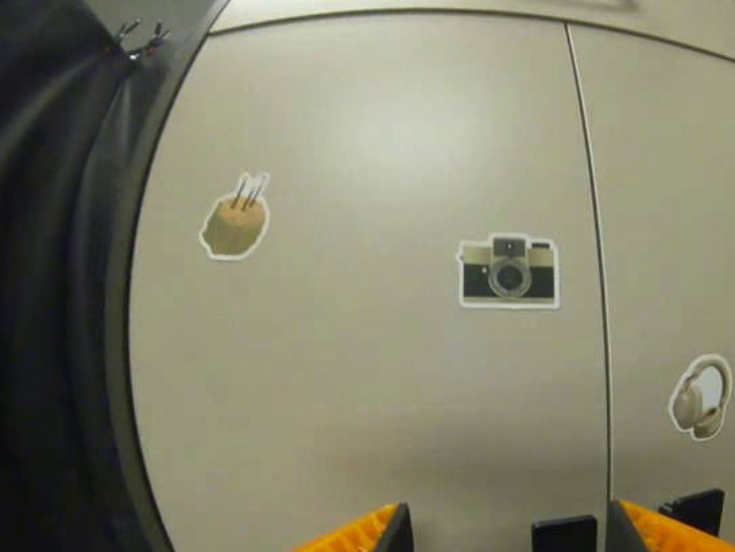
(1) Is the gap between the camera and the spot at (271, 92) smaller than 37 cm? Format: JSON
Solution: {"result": true}
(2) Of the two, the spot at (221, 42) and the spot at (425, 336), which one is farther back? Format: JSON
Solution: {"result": "spot at (221, 42)"}
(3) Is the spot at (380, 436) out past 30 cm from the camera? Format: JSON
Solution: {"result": false}
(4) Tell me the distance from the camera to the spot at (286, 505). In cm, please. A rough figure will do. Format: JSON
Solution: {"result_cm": 18}
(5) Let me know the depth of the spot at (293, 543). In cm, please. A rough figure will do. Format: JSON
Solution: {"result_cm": 18}
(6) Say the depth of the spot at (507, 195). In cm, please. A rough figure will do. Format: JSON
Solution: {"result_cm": 20}
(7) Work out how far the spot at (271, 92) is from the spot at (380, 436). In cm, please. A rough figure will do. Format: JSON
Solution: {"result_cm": 22}
